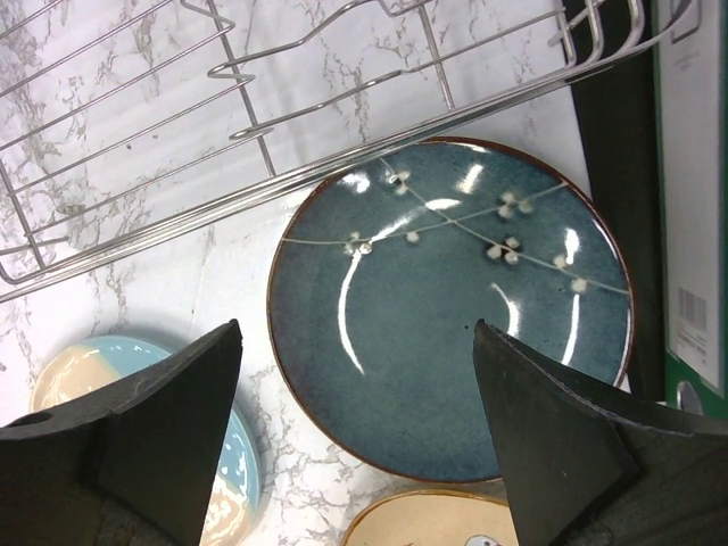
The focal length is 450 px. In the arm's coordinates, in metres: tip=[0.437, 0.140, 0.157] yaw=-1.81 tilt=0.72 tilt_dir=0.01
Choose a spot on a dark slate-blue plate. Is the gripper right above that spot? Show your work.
Dark slate-blue plate: pixel (448, 233)
Spot straight below the gripper: (403, 271)
Error right in the image ~ 0.027 m
Error up in the image ~ 0.024 m
Image right, in the arm's axes = (cos(yaw), sin(yaw)) = (cos(-1.81), sin(-1.81)) = (-0.237, -0.972)
Image up, in the arm's axes = (-sin(yaw), cos(yaw)) = (0.972, -0.237)
Move = error right * image right + error up * image up = 0.027 * (-0.237, -0.972) + 0.024 * (0.972, -0.237) = (0.017, -0.032) m
New position = tip + move = (0.437, 0.140) + (0.017, -0.032) = (0.454, 0.108) m
Distance to move = sqrt(0.017**2 + (-0.032)**2) = 0.036 m
Lined up (within 0.02 m)? 0.036 >= 0.02, so no
